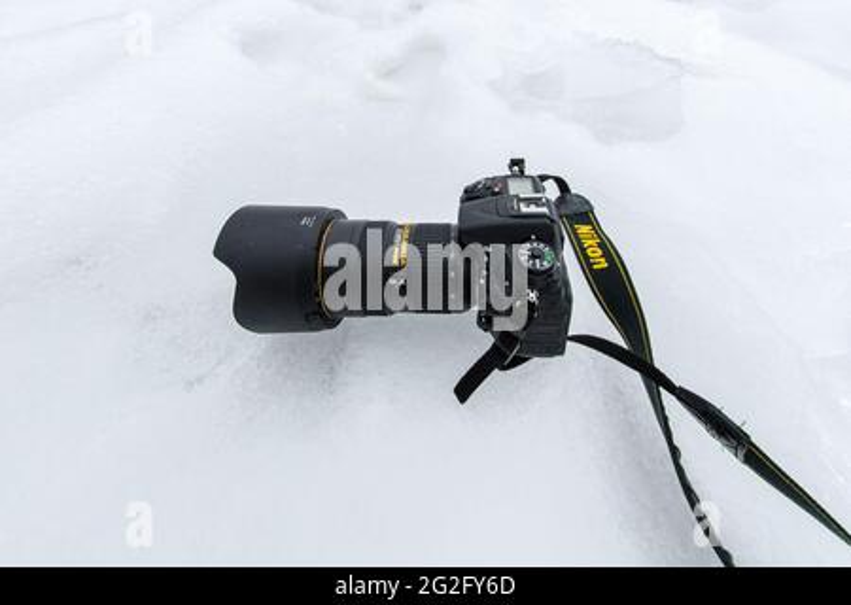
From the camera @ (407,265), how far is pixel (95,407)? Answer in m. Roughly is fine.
Roughly 0.28 metres.
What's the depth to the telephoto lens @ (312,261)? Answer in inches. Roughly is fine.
24 inches.
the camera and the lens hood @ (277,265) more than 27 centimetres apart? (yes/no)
Yes.
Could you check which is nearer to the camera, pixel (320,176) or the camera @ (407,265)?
The camera @ (407,265), I think.
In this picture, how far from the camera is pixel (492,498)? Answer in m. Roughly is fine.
The camera is 0.57 metres from pixel (492,498).
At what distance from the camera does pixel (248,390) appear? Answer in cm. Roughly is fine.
Roughly 62 centimetres.
